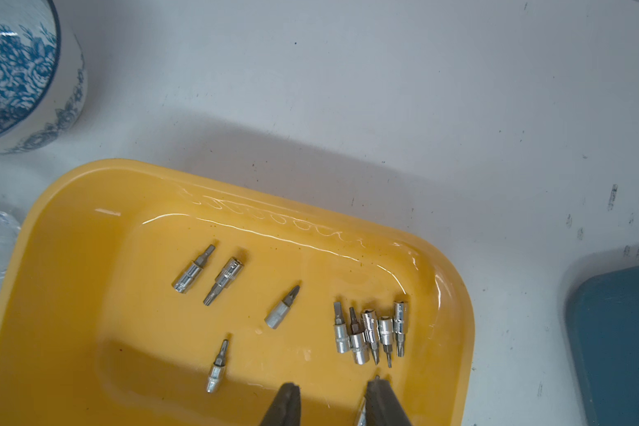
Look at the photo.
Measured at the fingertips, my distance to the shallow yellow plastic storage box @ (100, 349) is 19.0 cm.
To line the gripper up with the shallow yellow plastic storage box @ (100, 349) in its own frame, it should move 15.6 cm to the left and 7.3 cm down.
